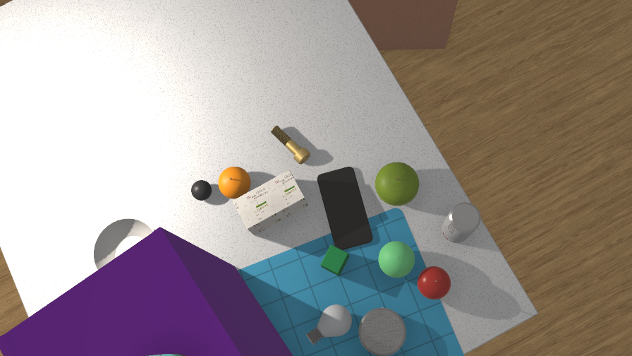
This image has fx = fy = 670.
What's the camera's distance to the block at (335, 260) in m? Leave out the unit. 1.22
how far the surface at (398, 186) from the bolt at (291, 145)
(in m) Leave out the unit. 0.23
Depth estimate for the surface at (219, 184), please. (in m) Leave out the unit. 1.28
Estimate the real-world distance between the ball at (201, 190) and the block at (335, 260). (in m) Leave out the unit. 0.29
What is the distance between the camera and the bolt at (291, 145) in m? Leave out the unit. 1.30
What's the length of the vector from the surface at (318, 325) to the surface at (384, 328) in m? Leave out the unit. 0.12
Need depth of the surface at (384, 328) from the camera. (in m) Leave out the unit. 1.20
